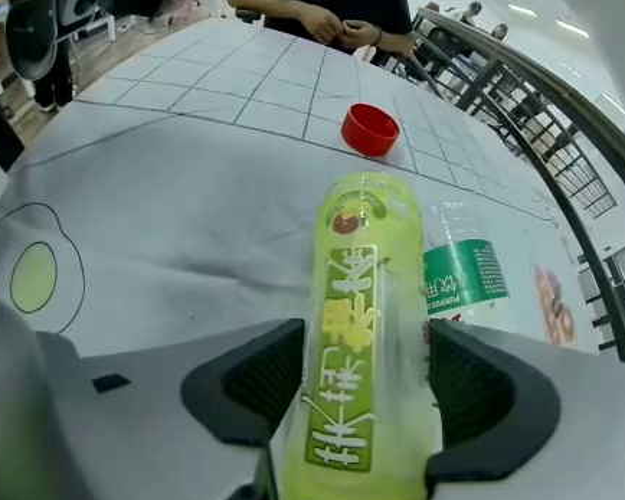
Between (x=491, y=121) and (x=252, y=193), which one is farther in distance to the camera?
(x=491, y=121)

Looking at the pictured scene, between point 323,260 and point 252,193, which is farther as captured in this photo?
point 252,193

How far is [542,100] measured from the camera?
1.458 m

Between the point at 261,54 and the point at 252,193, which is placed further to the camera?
the point at 261,54

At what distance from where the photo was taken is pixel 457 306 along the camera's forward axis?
0.100m

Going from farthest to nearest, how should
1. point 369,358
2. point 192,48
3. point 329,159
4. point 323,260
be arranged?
1. point 192,48
2. point 329,159
3. point 323,260
4. point 369,358

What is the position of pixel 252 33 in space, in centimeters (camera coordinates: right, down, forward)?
(-14.0, -39.6, 30.0)

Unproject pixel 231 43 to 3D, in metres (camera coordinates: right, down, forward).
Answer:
(-0.154, -0.321, 0.263)

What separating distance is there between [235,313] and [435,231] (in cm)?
12.9

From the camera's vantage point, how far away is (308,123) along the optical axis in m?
0.215

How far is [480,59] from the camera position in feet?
4.879

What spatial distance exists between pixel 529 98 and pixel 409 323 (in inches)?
151.80

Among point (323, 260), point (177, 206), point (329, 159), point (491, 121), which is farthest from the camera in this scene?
point (491, 121)

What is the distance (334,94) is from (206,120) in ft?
0.589

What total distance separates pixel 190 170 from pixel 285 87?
17.5 cm

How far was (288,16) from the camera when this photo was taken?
399 mm

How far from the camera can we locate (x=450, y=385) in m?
0.068

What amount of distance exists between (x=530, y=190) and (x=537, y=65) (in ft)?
1.726

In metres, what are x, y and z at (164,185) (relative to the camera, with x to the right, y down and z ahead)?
(-0.111, -0.043, 0.148)

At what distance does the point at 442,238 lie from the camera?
0.115 metres

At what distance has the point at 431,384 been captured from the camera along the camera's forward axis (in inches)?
3.18

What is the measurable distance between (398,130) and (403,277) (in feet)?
0.643

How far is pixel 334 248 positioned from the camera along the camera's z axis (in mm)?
98
